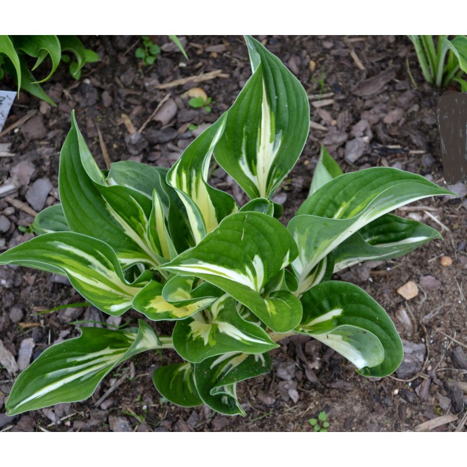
the variegated hosta leaf at x=264, y=125 grip opening: 3.2 inches
the green leaf at x=350, y=211 depth estimate: 28.8 inches
the dry twig at x=193, y=79 → the variegated hosta leaf at x=264, y=125 length: 8.8 inches
